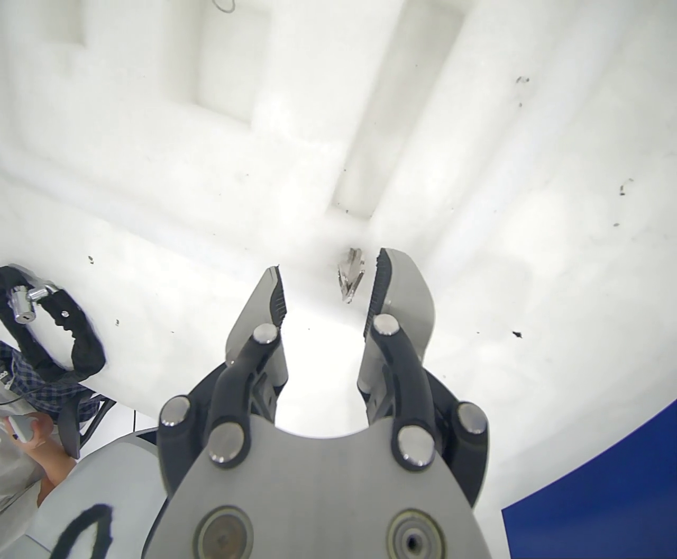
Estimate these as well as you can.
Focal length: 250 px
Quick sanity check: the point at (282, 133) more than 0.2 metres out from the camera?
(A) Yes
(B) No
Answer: B
